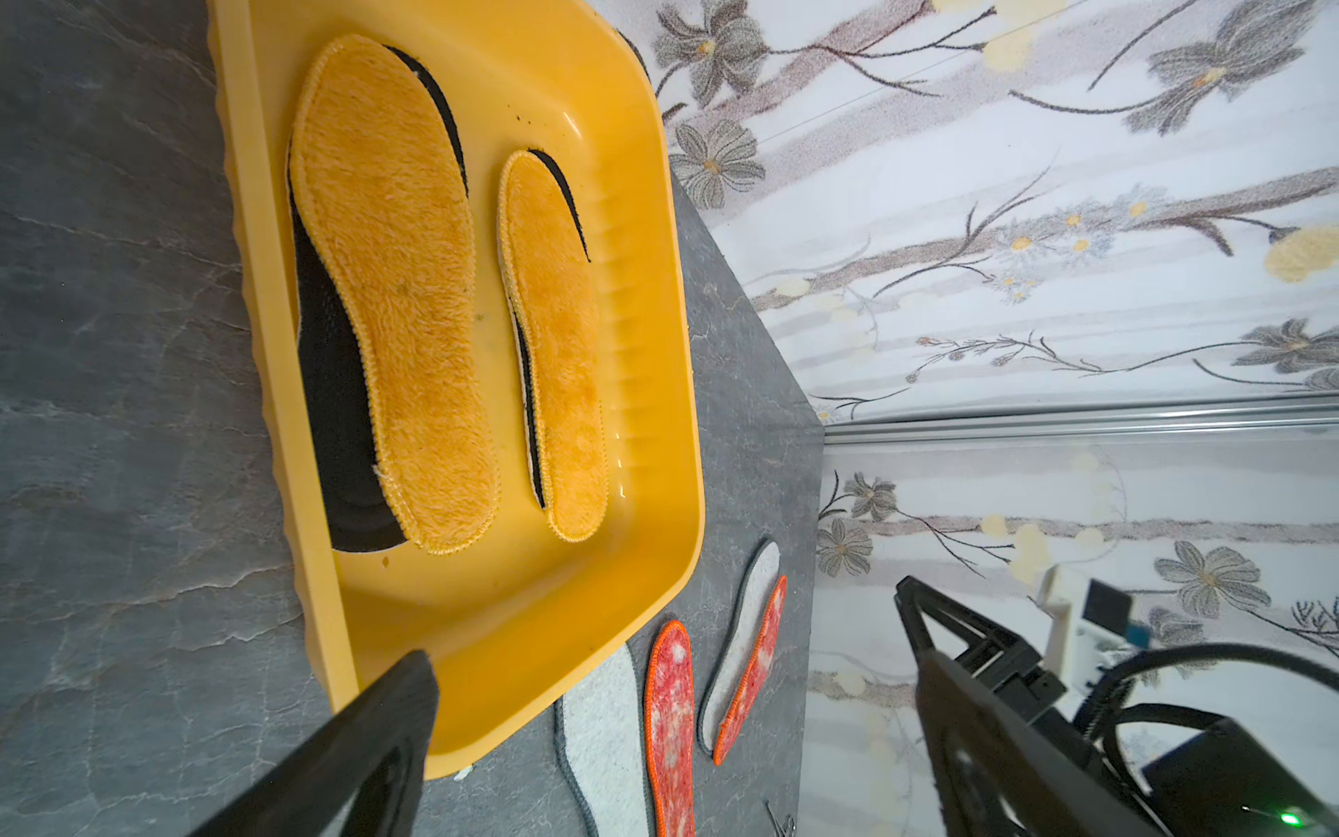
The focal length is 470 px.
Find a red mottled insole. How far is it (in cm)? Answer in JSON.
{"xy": [764, 649], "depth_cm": 57.9}
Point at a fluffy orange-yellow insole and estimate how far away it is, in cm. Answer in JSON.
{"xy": [374, 172], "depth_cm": 21.1}
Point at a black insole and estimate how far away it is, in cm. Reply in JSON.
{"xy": [365, 527], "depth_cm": 21.0}
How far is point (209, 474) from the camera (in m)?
0.180
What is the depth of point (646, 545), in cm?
35.8
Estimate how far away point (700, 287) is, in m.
0.521
